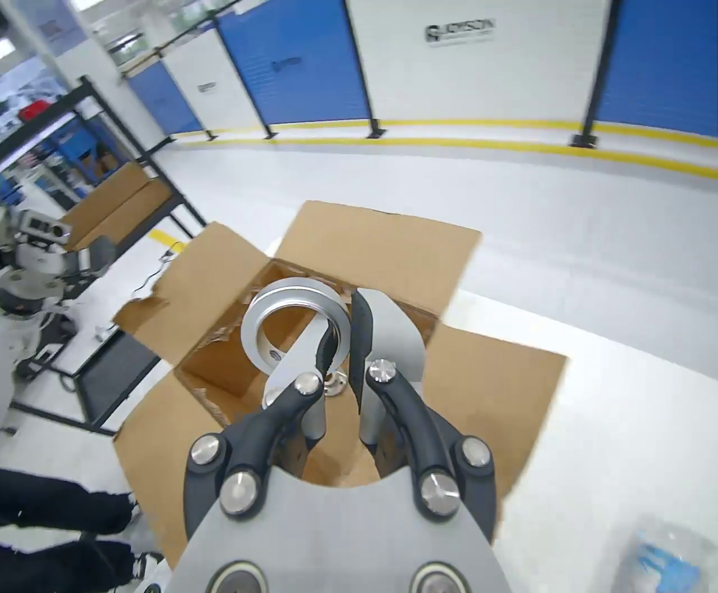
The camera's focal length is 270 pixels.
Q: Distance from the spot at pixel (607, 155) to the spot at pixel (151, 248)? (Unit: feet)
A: roughly 10.3 ft
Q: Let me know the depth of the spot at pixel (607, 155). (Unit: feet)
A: roughly 4.6 ft
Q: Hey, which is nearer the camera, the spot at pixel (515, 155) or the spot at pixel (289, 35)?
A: the spot at pixel (515, 155)
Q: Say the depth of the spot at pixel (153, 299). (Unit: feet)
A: roughly 1.3 ft
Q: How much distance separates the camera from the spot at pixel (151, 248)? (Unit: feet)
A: roughly 7.0 ft
